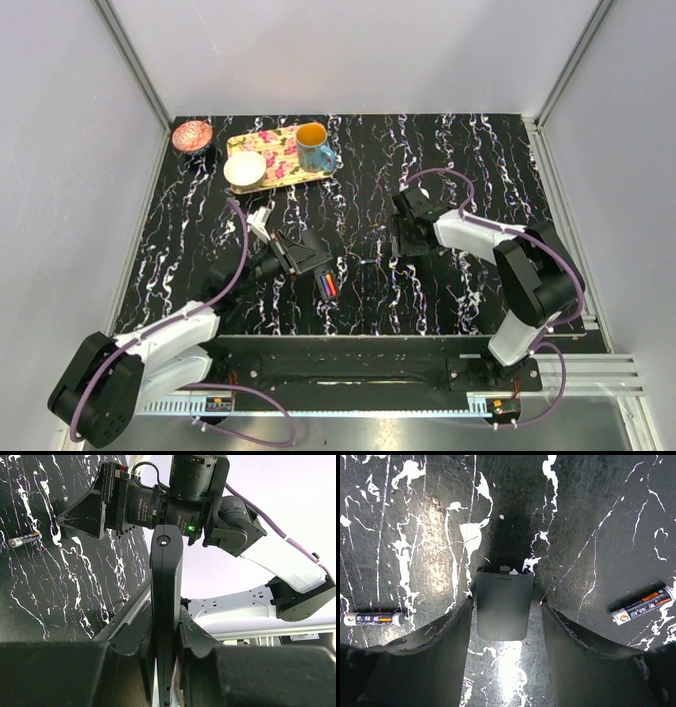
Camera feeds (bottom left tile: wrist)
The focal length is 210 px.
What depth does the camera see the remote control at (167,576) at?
roughly 8.2 cm

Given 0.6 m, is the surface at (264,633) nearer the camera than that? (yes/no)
no

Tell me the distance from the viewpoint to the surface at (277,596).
roughly 43.4 cm

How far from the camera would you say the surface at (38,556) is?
roughly 26.8 cm

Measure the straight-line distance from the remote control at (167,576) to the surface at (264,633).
roughly 86.8 cm

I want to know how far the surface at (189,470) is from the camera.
roughly 23.7 cm

